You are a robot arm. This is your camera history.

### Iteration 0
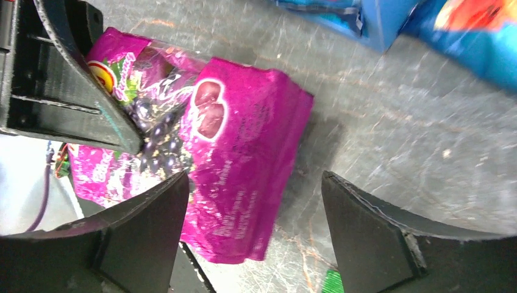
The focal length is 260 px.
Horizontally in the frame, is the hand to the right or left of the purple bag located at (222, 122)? Right
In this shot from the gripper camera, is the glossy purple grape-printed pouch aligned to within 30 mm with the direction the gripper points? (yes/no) Yes

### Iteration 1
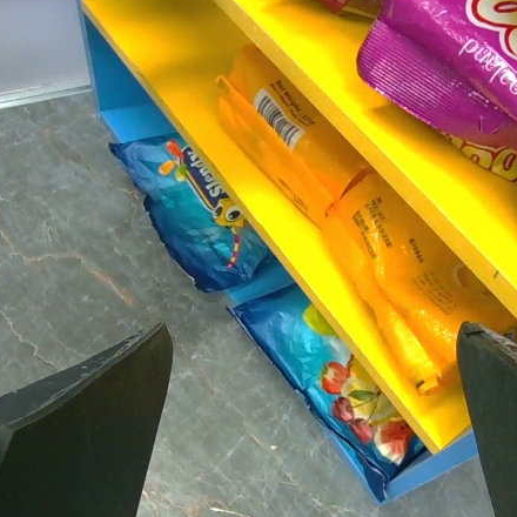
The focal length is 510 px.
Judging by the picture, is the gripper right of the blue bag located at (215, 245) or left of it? Right
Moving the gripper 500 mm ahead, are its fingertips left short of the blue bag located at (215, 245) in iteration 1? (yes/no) No
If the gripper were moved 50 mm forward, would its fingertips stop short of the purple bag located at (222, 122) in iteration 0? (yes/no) No
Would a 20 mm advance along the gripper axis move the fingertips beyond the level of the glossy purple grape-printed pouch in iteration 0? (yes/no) No
